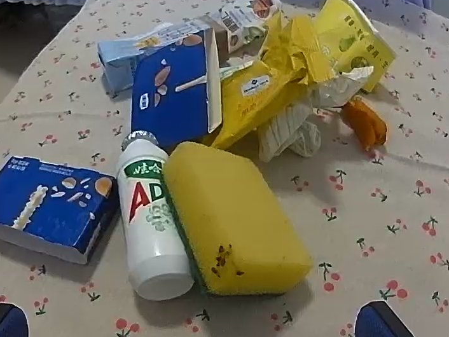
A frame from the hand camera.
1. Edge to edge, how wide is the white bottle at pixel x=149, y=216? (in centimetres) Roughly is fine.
I'd estimate 3 centimetres.
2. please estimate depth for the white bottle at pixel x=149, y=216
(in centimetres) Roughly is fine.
Somewhere near 21 centimetres.
